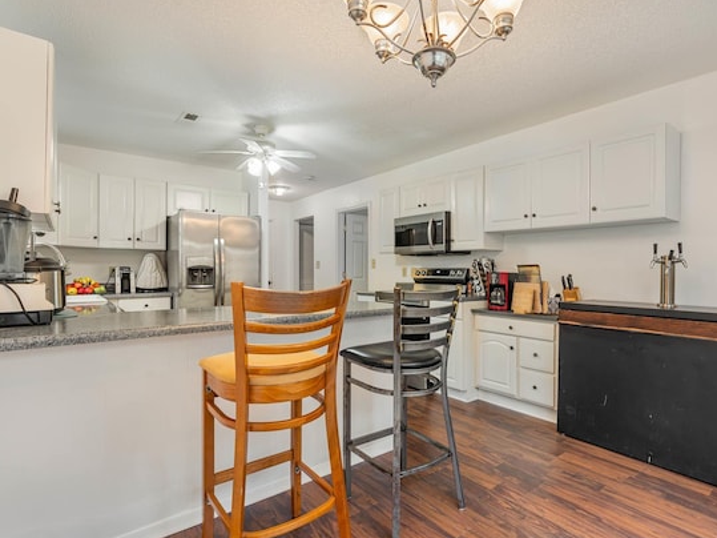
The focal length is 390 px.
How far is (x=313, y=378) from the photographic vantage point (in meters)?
1.34

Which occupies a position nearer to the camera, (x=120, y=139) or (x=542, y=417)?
(x=542, y=417)

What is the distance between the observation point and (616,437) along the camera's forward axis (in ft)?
7.47

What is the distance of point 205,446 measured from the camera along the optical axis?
1454 mm

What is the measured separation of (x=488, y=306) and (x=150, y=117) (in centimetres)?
330

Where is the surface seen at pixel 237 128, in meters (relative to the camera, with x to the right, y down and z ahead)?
(-1.06, -1.25, 3.52)

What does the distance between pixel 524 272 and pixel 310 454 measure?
88.8 inches

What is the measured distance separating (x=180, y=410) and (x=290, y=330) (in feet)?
2.80

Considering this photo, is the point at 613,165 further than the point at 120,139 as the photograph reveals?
No

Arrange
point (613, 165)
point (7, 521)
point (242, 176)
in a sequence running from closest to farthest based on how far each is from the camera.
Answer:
point (7, 521) < point (613, 165) < point (242, 176)

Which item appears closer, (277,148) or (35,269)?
(35,269)

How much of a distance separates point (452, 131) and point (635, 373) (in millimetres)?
2408

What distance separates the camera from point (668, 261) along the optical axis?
2.29 m

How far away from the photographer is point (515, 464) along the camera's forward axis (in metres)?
2.20

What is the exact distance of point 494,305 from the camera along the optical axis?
337 centimetres

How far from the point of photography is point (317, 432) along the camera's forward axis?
6.82 feet

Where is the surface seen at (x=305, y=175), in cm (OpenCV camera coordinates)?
(-69, -124, 518)

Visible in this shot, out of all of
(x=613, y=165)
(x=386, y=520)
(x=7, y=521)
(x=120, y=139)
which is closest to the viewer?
(x=7, y=521)

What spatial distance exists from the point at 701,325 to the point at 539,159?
1.67 meters

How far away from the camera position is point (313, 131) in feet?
11.7

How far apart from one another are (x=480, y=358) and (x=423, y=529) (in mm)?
1898

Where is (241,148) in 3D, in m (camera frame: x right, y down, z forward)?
(-1.22, -1.26, 4.16)

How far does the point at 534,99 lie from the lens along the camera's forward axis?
9.18ft
